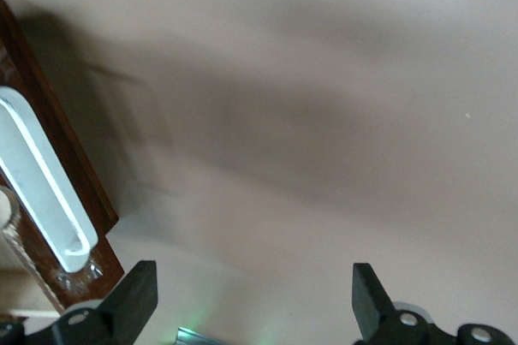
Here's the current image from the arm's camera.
Q1. How far to go forward till I'm level with the white bar handle? Give it in inches. Just the number.
A1. 5.5

Q2. How far do I need to slide sideways to line up with the white bar handle? Give it in inches. Just the number. Use signs: + is left.
A2. 8.0

